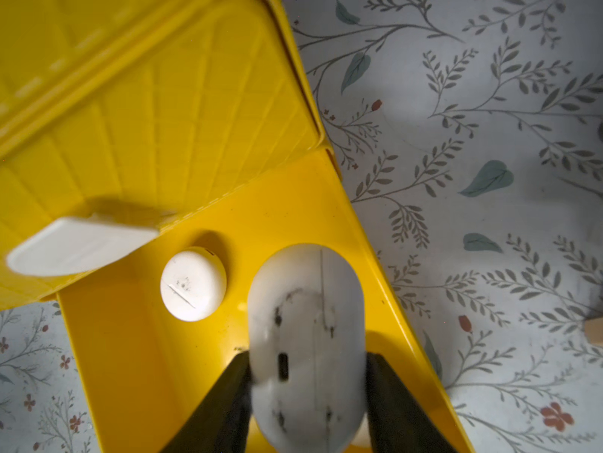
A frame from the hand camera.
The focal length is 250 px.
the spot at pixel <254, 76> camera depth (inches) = 2.4
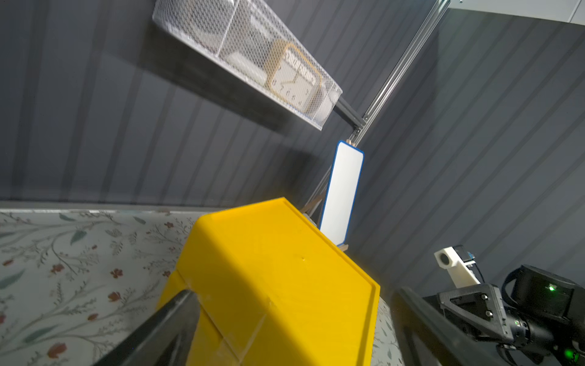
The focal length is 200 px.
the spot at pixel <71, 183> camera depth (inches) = 15.7
